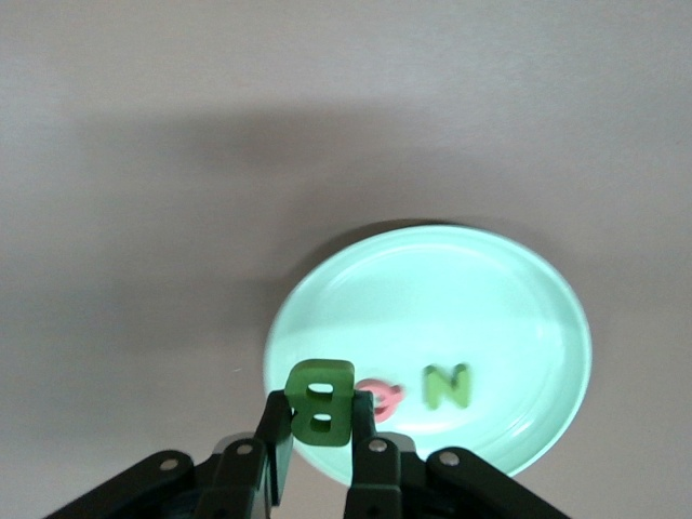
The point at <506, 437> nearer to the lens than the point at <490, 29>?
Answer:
No
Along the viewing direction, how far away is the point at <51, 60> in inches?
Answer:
~9.0 in
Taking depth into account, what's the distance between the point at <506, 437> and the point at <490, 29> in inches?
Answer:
~10.1 in
